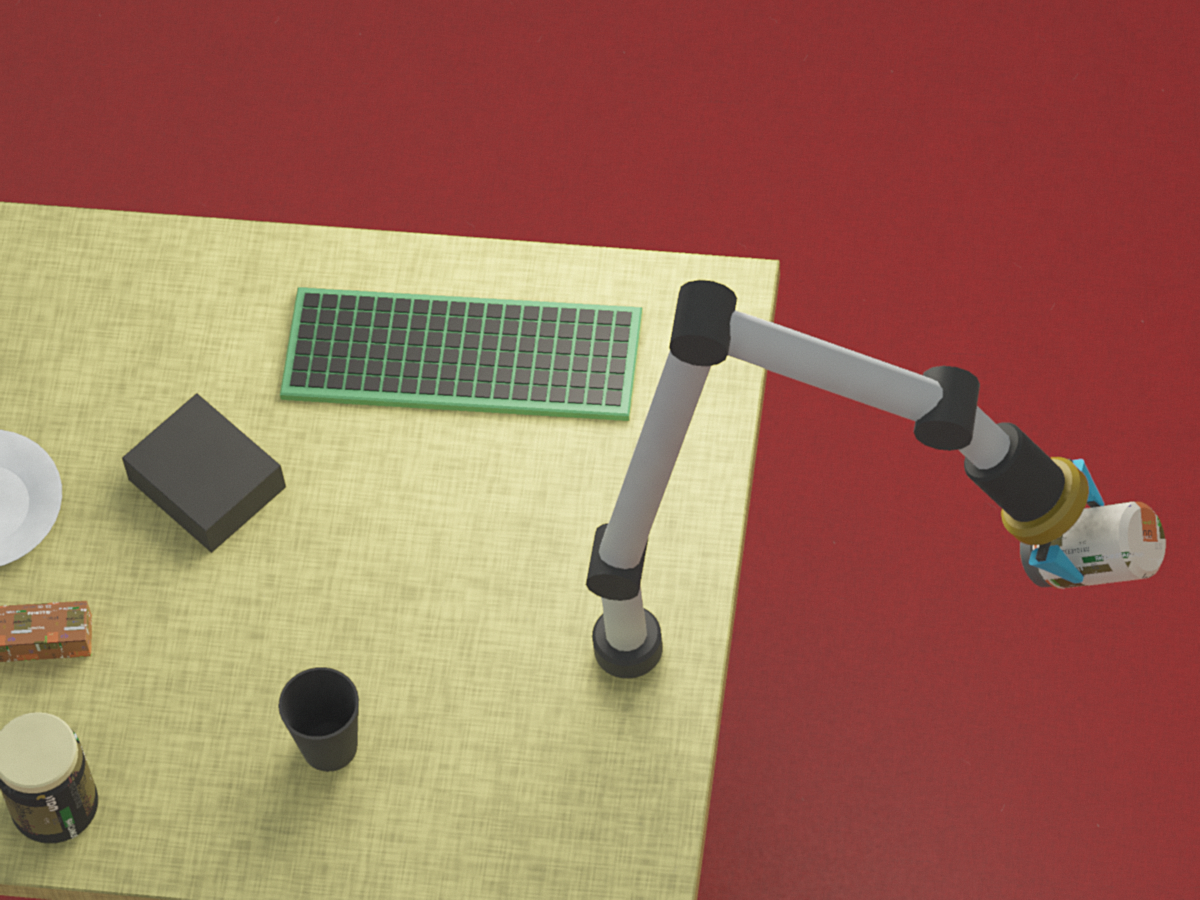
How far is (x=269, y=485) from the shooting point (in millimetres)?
4797

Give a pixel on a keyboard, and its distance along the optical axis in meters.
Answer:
[462, 353], 4.873 meters

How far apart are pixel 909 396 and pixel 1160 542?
1.017ft

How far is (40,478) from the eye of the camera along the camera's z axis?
15.875 ft

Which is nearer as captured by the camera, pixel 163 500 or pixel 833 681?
pixel 163 500

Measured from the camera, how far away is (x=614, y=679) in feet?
15.399

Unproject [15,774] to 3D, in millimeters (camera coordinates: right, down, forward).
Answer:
(-555, 308, 4546)

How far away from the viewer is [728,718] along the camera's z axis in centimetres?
556.2

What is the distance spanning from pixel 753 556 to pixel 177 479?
1072 mm

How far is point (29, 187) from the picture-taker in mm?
6000

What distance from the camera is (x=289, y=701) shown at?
462.2 centimetres

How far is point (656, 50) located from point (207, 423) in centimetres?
139.4

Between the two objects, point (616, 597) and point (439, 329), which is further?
point (439, 329)

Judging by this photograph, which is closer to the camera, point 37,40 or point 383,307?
point 383,307

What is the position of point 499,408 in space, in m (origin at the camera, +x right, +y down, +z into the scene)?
(-0.102, -0.042, 4.844)

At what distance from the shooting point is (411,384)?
4859 mm

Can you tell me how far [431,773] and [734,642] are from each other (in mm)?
1012

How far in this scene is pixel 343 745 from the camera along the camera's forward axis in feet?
15.137
